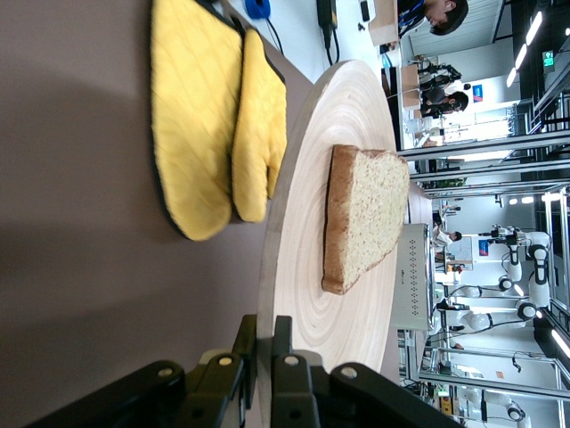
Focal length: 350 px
**Question:** How far is the surface at column 158, row 322 from where the picture was taken in cm? Tell me briefly.
**Answer:** Its depth is about 29.0 centimetres.

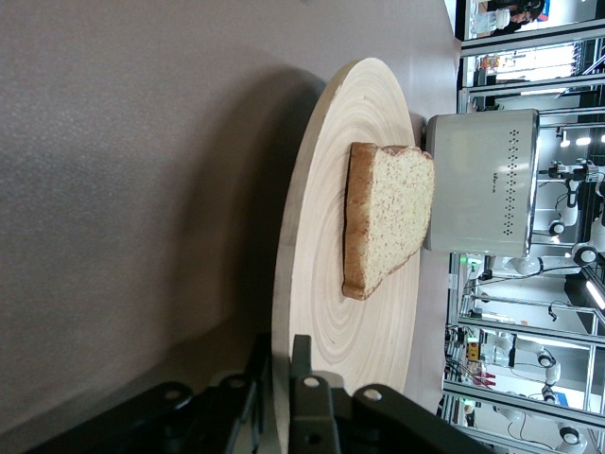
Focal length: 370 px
**Question:** How far is the surface at column 292, row 61 from where the picture was taken in cm? Tell me briefly.
**Answer:** Its depth is about 22.1 centimetres.

